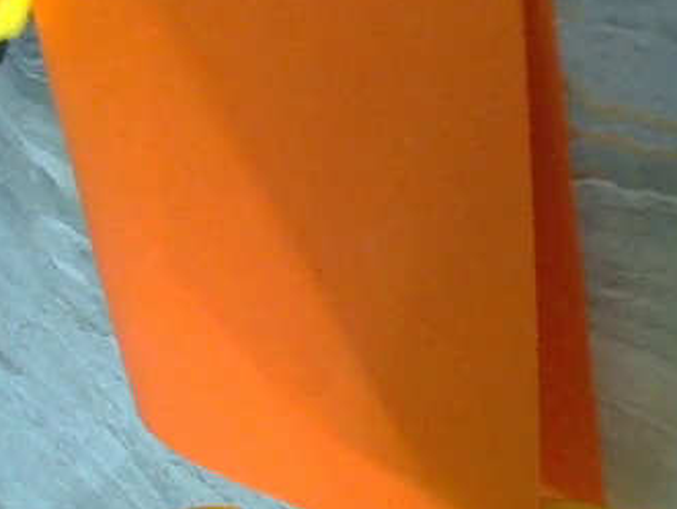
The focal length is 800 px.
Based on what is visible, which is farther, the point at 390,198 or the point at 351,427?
the point at 351,427

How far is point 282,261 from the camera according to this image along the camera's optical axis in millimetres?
113

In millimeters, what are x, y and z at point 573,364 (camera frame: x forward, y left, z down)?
(85, -25, 12)

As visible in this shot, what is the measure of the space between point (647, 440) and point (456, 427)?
2.5cm

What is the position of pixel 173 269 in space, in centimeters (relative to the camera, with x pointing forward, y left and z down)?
(13.5, 2.7, 0.3)

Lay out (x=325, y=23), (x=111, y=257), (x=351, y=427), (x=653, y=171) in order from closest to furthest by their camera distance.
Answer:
(x=653, y=171)
(x=325, y=23)
(x=351, y=427)
(x=111, y=257)

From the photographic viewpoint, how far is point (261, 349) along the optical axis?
0.125 metres

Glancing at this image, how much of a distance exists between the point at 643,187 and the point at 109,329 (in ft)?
0.400

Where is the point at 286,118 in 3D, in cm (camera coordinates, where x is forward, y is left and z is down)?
(10.1, 0.7, -1.7)

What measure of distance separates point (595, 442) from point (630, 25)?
0.045 m

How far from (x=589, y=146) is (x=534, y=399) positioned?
30mm

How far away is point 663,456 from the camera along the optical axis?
8.2 cm

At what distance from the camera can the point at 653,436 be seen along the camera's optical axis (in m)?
0.082

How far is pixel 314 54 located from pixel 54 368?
13.3cm

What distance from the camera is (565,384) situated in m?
0.087

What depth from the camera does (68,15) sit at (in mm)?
128

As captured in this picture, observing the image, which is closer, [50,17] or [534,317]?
[534,317]

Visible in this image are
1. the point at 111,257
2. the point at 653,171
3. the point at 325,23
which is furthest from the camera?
the point at 111,257

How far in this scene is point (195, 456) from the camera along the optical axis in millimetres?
158

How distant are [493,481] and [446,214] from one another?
35mm

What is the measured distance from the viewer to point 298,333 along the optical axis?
0.382 feet

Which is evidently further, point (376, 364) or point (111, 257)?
point (111, 257)

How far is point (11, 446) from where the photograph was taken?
24.9 cm
